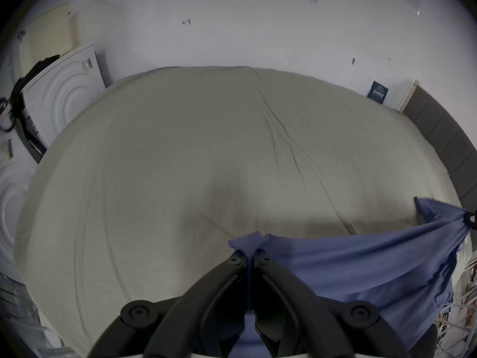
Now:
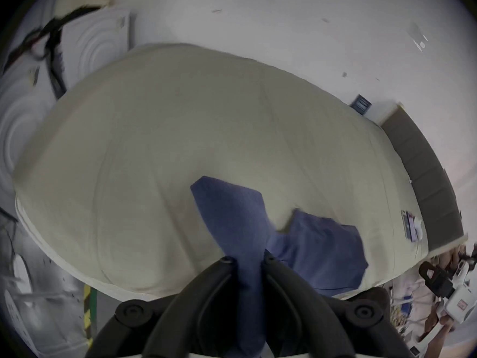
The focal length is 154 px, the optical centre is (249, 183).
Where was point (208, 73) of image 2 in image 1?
[196, 96]
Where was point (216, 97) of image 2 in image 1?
[211, 133]
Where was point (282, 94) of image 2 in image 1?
[300, 103]
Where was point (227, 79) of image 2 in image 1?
[223, 98]
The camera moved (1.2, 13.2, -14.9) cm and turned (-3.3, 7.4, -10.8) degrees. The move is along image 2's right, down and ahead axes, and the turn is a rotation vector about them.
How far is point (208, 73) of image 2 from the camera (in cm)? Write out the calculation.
In image 1: (196, 96)
Lens distortion: too large to triangulate
Estimated depth ≈ 50.0 cm
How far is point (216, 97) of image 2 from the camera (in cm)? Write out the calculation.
In image 1: (211, 133)
Lens distortion: too large to triangulate
Estimated depth ≈ 42.7 cm
